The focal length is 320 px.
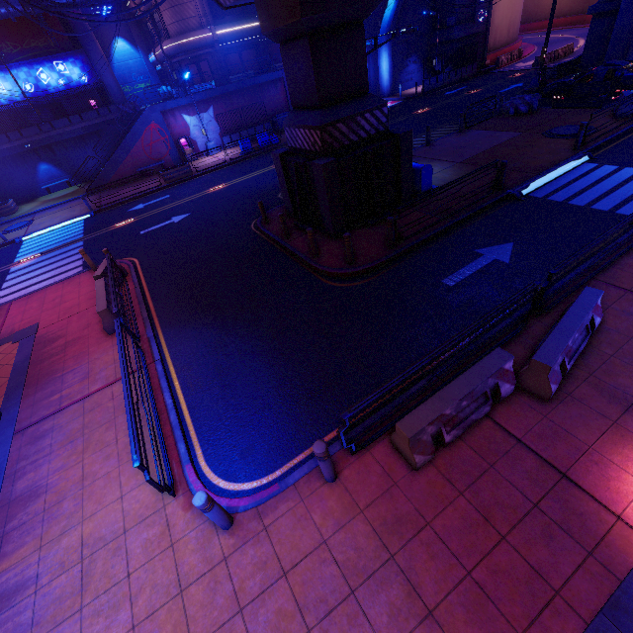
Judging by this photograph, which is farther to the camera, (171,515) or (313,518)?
(171,515)

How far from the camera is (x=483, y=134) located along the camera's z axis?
18.2 m

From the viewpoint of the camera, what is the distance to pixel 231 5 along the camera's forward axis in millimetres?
11945

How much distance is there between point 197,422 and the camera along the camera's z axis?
23.4ft

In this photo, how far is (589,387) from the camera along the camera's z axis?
18.9ft

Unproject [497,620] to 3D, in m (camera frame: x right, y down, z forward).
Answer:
(2.18, 3.67, 3.82)

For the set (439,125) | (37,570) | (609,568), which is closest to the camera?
(609,568)

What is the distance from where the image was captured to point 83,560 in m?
5.25

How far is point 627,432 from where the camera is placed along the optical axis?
16.7 ft

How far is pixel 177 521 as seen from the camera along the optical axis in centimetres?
542

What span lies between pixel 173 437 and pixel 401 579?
494 cm

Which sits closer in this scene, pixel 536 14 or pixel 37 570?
pixel 37 570

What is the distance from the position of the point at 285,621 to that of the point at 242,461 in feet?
8.43

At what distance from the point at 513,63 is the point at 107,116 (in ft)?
144

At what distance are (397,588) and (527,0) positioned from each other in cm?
9153

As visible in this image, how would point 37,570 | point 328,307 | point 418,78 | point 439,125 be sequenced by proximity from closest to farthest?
point 37,570
point 328,307
point 439,125
point 418,78

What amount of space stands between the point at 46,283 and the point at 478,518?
61.4ft

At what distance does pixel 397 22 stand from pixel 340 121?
31988 mm

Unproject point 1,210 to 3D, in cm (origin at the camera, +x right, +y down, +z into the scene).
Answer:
(-2602, -878, 2614)

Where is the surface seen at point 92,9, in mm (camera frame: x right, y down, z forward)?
(-24641, -33779, 34812)

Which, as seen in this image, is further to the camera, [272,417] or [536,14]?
[536,14]

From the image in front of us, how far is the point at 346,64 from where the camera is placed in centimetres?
1039

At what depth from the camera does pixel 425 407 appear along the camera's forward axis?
202 inches
